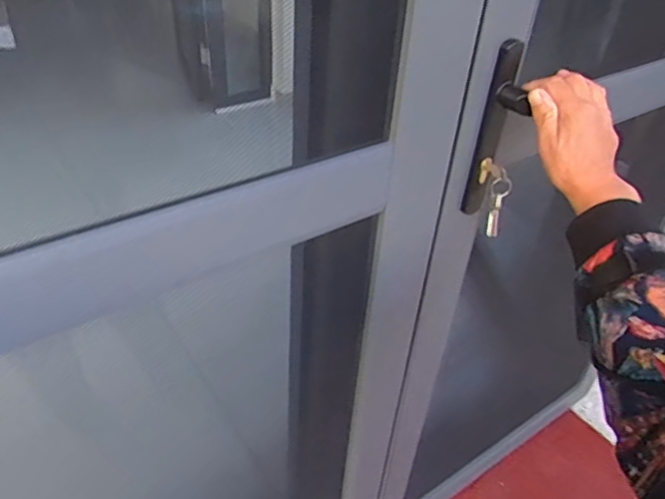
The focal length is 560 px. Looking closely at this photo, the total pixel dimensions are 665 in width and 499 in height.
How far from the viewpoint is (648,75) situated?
0.786 metres

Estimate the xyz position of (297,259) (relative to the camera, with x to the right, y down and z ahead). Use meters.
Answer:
(-0.050, 0.015, 0.795)

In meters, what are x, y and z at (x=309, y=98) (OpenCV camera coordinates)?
(-0.026, -0.170, 0.635)

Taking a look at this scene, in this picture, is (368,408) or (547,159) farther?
(368,408)

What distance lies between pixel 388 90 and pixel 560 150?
0.174 metres

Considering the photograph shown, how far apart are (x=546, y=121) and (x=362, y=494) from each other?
0.857 metres

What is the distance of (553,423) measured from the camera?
1.540 m

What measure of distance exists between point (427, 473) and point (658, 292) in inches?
46.76

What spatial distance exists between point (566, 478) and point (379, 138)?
1260mm

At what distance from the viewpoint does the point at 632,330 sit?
0.451 m

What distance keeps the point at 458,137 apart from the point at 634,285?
0.832ft

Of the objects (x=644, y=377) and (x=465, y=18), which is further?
(x=465, y=18)

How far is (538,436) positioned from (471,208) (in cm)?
107.8

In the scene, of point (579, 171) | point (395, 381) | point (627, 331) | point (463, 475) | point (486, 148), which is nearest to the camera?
point (627, 331)

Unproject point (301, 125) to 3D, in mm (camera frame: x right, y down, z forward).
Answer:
(-37, -146, 662)

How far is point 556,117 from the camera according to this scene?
55.2 centimetres

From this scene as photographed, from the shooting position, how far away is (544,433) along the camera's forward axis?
152.8 centimetres

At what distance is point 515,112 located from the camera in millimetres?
580

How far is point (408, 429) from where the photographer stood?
1049mm

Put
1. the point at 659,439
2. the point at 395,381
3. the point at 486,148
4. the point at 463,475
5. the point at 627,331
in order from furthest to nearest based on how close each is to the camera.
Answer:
the point at 463,475
the point at 395,381
the point at 486,148
the point at 627,331
the point at 659,439

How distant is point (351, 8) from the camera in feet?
1.786

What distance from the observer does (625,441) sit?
0.431 meters

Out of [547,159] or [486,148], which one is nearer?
[547,159]
